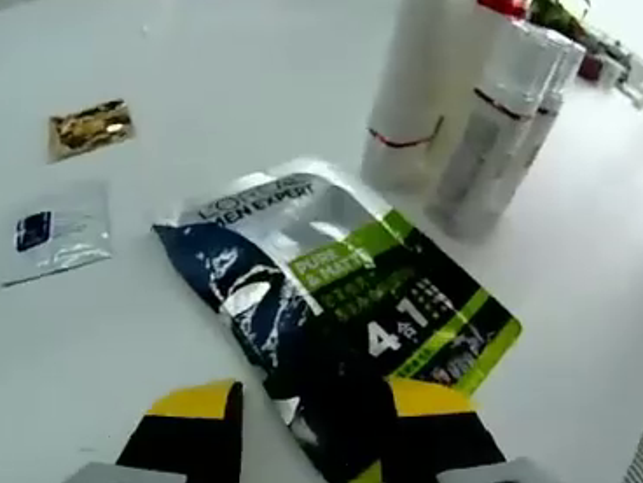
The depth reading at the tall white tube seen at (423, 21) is 14.5 centimetres.
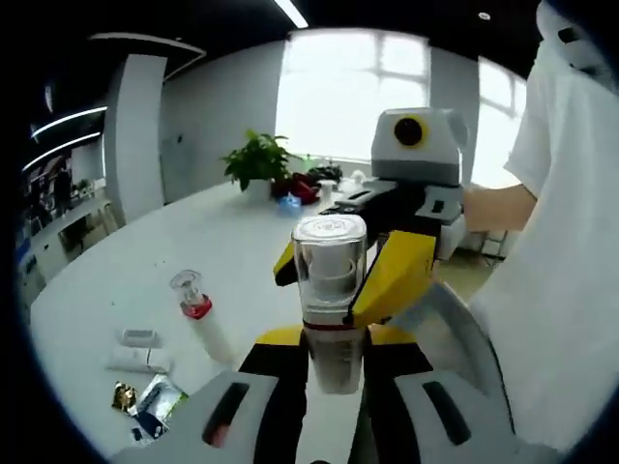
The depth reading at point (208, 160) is 233.6 centimetres.
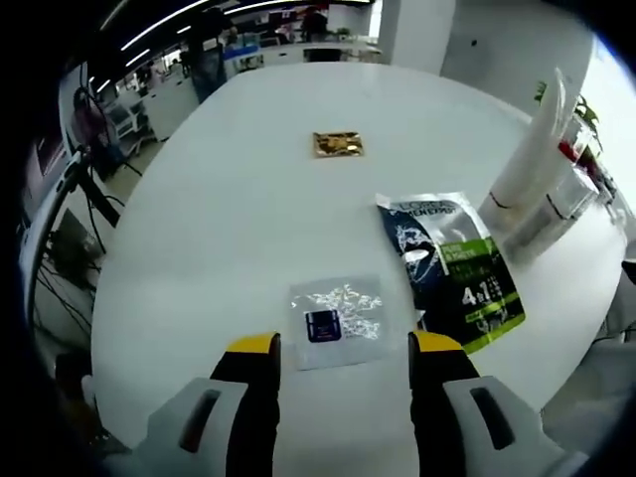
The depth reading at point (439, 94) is 46.4 centimetres.
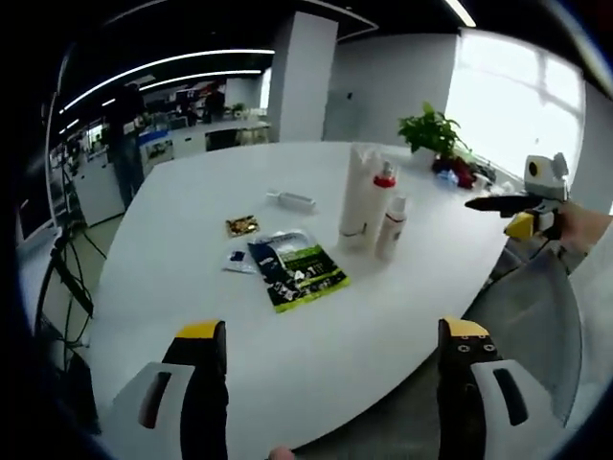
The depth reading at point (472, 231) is 48.9 centimetres.
